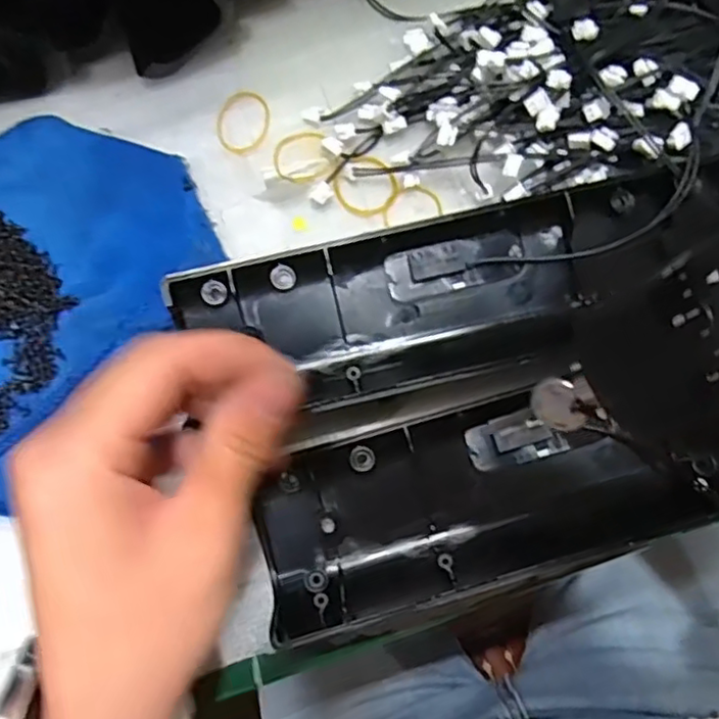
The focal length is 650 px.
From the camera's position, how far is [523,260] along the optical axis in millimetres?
289

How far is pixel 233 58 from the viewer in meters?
0.332

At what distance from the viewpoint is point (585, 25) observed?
281mm

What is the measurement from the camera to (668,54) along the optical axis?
290 mm

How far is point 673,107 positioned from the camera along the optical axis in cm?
28.1

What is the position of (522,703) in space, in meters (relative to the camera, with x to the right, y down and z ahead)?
(0.105, 0.221, 0.419)

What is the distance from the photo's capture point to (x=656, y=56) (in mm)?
286

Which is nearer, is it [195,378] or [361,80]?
[195,378]

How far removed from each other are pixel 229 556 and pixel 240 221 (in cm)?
17.8

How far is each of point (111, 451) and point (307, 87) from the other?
22.7 cm

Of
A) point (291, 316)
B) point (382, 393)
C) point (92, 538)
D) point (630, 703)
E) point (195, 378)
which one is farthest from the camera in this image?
point (630, 703)

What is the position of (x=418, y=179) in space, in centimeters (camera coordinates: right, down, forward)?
(2.7, -8.4, 30.5)

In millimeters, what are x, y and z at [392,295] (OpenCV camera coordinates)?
(15, -28, 290)

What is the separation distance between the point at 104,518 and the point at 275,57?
254 mm

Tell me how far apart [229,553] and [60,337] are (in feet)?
0.532

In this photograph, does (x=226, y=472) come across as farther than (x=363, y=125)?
No

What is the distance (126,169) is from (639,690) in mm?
431

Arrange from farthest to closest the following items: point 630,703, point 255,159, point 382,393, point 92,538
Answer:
point 630,703, point 255,159, point 382,393, point 92,538

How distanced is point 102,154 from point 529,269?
0.206 metres

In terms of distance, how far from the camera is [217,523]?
7.17 inches

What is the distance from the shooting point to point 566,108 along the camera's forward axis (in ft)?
0.967

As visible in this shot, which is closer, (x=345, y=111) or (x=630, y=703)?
(x=345, y=111)

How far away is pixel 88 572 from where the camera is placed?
0.167 m
